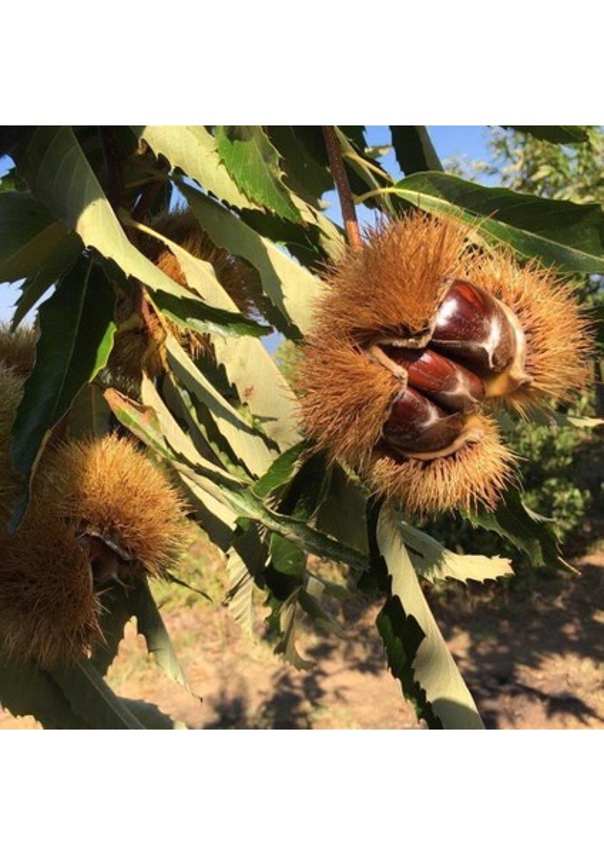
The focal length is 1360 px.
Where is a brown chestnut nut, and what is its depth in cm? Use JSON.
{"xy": [439, 378], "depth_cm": 33.0}
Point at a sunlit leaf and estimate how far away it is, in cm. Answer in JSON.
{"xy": [244, 355], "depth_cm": 43.4}
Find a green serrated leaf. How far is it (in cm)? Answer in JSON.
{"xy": [63, 358], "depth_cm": 38.1}
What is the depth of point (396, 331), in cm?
33.4
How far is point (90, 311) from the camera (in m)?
0.39
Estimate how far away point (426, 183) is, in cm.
39.4
